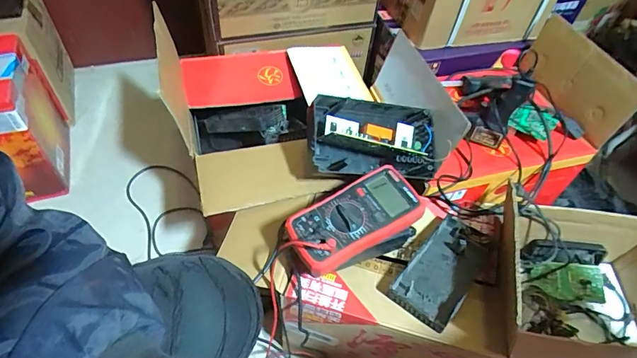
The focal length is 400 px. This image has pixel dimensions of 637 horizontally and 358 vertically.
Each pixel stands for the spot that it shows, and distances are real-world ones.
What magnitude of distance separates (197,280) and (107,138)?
878 mm

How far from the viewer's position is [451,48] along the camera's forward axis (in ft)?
2.808

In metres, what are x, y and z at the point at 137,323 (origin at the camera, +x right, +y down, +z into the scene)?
(-0.121, 0.097, 0.271)

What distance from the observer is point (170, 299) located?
332mm

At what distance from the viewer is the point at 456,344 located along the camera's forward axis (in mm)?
539

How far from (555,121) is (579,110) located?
8.8 cm

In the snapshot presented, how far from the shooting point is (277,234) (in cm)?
62.9

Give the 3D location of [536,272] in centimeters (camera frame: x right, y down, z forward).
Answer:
(45.6, 19.4, 84.5)

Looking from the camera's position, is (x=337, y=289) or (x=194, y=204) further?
(x=194, y=204)

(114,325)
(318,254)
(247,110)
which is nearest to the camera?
(114,325)

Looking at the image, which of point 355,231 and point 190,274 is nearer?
point 190,274

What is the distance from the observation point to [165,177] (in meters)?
0.994

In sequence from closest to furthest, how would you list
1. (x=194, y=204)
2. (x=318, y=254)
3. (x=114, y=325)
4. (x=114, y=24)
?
(x=114, y=325) → (x=318, y=254) → (x=194, y=204) → (x=114, y=24)

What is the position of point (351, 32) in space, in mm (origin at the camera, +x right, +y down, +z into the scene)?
(74, -328, 906)

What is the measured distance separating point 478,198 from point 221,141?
53.6cm

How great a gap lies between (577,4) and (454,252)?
37.45 inches

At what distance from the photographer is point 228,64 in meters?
0.890

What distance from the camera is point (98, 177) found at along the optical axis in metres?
1.015

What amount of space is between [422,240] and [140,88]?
936 millimetres

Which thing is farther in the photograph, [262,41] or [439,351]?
[262,41]

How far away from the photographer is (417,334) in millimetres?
547

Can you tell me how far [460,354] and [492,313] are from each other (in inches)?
3.02

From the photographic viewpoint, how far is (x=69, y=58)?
3.880 feet
